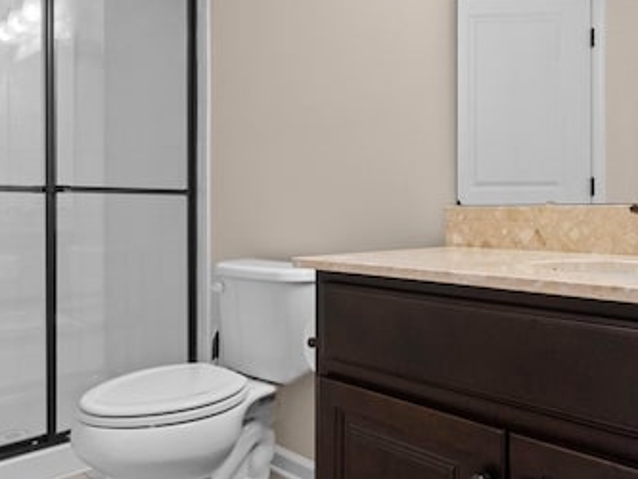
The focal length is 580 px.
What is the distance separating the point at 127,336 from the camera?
2.58 metres

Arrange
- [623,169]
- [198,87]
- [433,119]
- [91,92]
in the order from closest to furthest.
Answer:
[623,169]
[433,119]
[198,87]
[91,92]

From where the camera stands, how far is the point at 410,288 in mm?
1060

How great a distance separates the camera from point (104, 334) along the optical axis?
8.84 ft

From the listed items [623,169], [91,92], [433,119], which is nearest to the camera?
[623,169]

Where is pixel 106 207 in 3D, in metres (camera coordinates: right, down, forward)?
(-1.01, -0.15, 2.65)

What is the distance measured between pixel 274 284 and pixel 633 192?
933 millimetres

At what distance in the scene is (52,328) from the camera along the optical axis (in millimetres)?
2024

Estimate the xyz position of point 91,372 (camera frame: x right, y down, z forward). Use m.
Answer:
(-1.07, 0.62, 2.62)

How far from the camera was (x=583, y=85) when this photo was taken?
57.8 inches

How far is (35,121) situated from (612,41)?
2420 millimetres

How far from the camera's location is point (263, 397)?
1779mm

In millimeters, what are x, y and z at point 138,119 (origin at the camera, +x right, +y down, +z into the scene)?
(-849, -561, 2641)

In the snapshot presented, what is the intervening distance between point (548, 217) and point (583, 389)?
72 cm

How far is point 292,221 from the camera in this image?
2.01 metres

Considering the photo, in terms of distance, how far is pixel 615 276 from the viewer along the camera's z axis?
101 cm

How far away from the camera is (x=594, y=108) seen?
1.45 metres

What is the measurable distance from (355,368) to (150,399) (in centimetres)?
60

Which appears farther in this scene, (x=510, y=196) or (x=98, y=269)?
(x=98, y=269)

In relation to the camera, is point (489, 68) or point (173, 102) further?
point (173, 102)

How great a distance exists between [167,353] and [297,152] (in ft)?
3.57

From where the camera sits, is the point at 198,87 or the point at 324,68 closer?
the point at 324,68

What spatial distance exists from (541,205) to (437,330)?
65 centimetres
